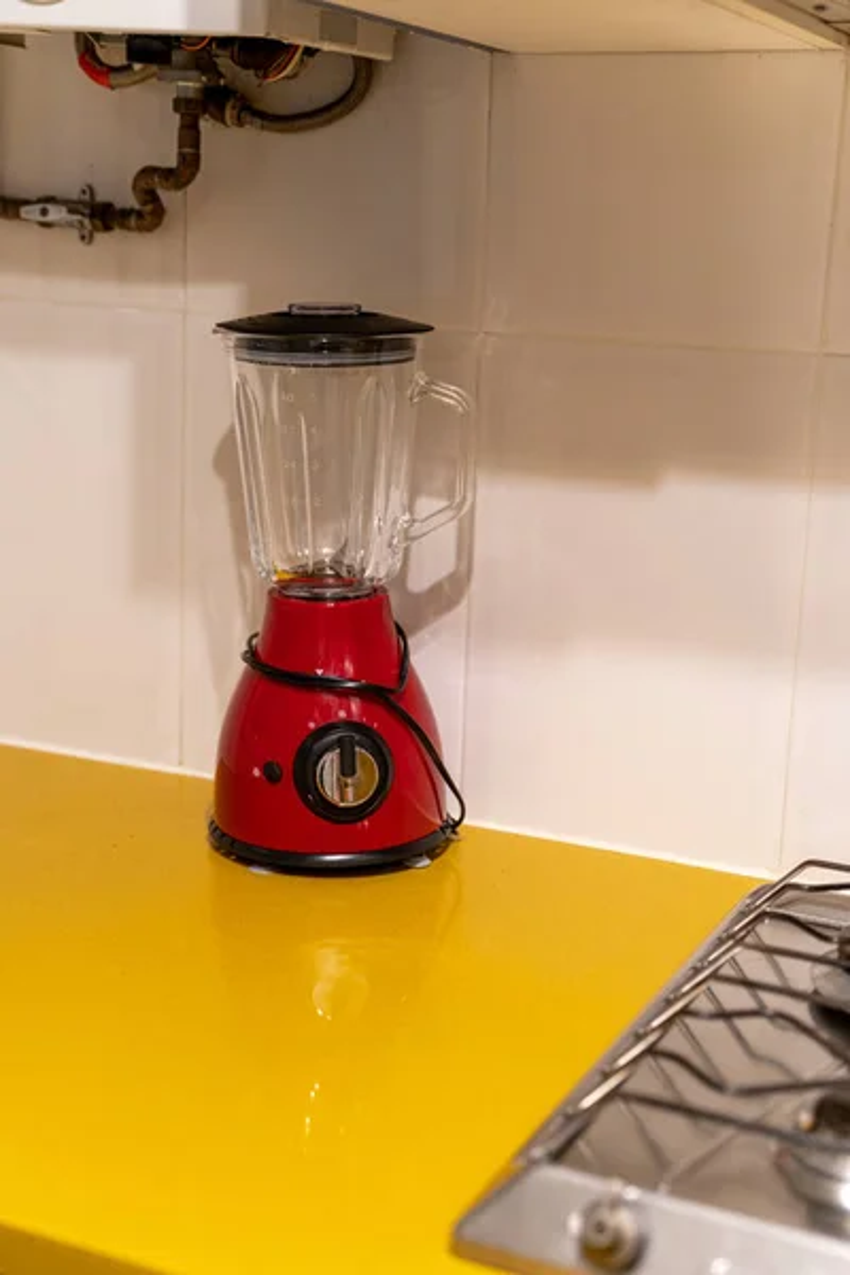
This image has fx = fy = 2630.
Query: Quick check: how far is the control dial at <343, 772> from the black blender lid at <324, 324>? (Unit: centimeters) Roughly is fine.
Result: 31 cm
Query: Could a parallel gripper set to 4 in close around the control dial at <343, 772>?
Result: Yes
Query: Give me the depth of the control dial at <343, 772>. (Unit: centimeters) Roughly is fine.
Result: 182 cm
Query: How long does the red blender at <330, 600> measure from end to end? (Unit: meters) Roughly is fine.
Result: 0.39 m
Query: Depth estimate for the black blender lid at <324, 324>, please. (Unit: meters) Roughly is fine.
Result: 1.78 m
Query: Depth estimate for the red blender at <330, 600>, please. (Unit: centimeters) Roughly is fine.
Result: 183 cm
